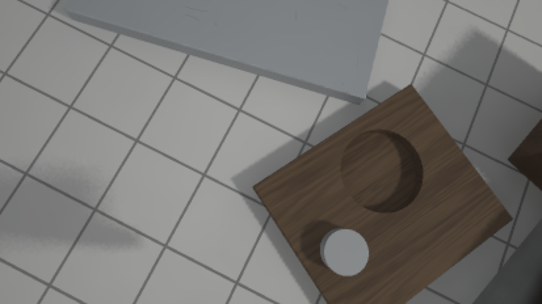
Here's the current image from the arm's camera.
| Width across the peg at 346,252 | 19 mm |
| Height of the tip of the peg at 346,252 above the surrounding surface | 8 mm |
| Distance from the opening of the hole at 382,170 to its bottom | 7 mm |
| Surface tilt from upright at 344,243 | 90° |
